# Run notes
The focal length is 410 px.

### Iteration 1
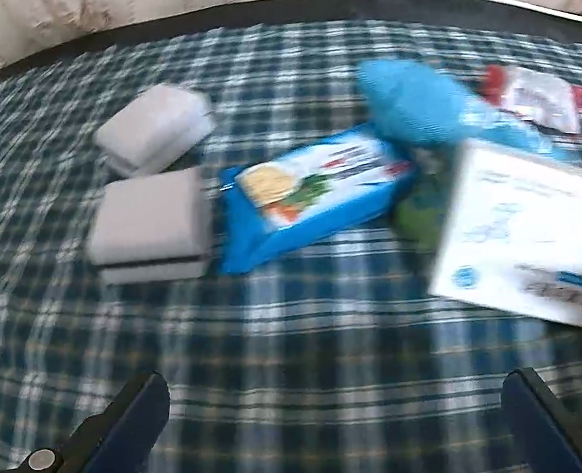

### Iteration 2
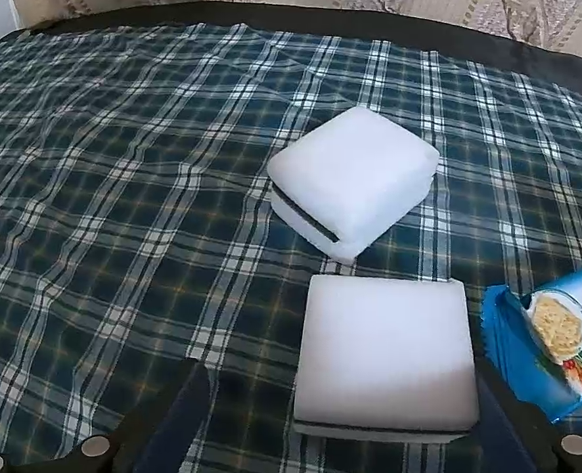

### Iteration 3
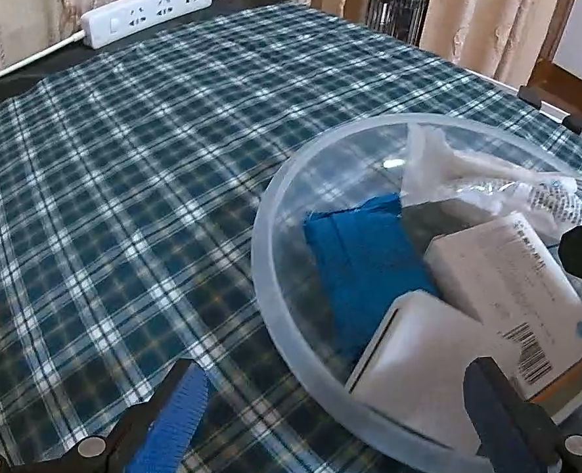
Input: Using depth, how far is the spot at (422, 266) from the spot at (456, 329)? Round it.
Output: ~5 centimeters
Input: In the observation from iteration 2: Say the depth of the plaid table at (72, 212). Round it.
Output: ~18 centimeters
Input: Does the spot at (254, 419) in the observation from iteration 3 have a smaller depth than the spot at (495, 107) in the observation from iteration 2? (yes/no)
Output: yes
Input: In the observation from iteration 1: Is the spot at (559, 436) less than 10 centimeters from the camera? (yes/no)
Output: yes
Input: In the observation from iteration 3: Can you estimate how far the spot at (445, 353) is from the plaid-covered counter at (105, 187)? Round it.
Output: ~23 centimeters
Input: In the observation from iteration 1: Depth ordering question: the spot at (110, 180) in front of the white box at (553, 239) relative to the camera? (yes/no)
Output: no
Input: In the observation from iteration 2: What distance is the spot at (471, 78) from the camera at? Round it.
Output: ~26 centimeters
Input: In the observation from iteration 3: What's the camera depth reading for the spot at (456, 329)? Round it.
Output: ~13 centimeters
